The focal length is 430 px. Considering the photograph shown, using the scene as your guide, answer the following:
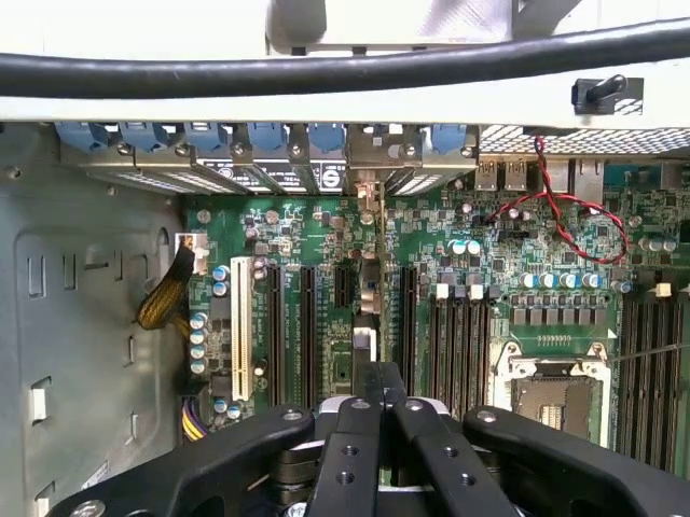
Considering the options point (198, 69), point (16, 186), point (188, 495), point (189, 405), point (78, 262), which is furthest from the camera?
point (189, 405)

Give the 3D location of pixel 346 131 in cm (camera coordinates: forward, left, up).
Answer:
(15.0, -0.1, 4.6)

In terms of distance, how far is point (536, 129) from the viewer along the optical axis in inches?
5.17

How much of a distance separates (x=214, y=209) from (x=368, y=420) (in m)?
0.19

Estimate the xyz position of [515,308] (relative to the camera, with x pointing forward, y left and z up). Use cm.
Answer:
(26.3, -10.7, -2.8)

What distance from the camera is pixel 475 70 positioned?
108 mm

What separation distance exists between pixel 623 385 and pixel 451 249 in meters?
0.14

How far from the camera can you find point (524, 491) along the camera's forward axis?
0.10 meters

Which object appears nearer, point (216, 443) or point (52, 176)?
point (216, 443)

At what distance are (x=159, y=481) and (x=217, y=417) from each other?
198 mm

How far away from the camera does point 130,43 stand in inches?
10.50

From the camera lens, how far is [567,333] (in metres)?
0.27

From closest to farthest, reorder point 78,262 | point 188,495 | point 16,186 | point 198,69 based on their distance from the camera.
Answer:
point 188,495
point 198,69
point 16,186
point 78,262

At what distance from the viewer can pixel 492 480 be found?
0.250 feet

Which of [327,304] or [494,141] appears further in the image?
[327,304]

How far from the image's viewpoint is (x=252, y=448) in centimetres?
9.3

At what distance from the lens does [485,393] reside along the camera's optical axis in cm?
26.7

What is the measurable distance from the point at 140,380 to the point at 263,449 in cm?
15.0

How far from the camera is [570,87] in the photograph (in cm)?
11.1

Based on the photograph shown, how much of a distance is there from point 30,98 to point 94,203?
73 millimetres

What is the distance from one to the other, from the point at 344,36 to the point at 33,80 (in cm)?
20.8

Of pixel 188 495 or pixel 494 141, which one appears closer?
pixel 188 495

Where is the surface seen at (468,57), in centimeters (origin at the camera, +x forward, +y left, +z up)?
(10.7, -3.1, 5.2)
